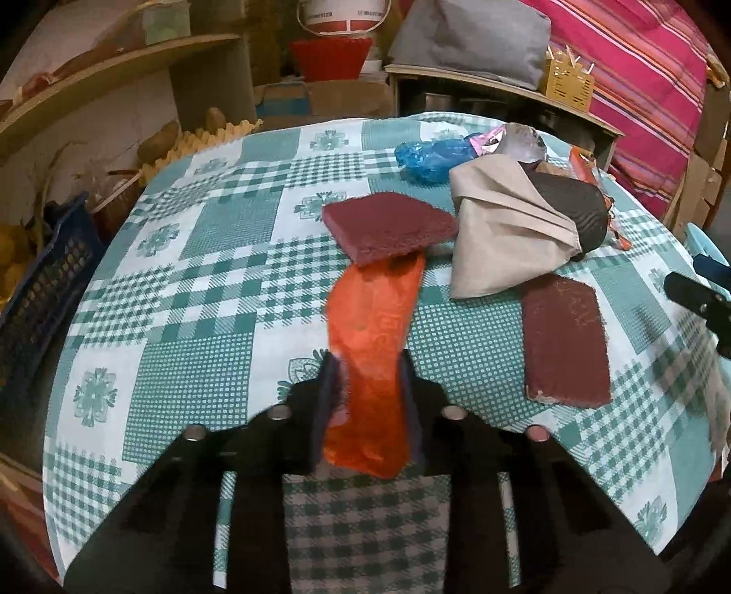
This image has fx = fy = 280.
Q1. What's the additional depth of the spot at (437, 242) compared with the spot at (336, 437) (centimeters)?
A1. roughly 4.4 centimetres

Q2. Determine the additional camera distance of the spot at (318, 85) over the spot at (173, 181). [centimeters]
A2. roughly 26.9 centimetres

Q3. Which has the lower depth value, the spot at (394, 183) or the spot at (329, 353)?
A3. the spot at (329, 353)

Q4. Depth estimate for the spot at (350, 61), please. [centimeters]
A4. roughly 56.7 centimetres

